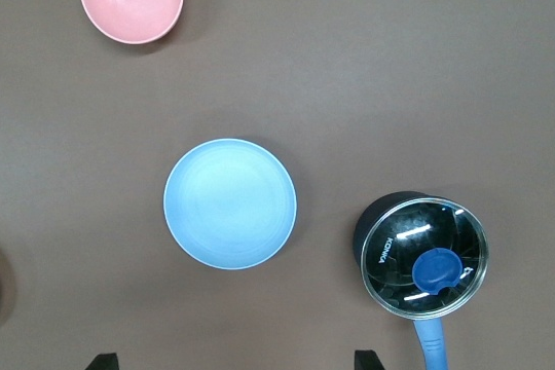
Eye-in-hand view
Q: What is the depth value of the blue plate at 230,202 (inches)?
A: Roughly 24.2 inches.
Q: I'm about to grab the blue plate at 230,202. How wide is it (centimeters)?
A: Something like 19.8 centimeters.
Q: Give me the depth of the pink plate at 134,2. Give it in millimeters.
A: I'd estimate 537 millimeters.
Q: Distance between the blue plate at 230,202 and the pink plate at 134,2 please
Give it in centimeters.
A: Approximately 30.9 centimeters.
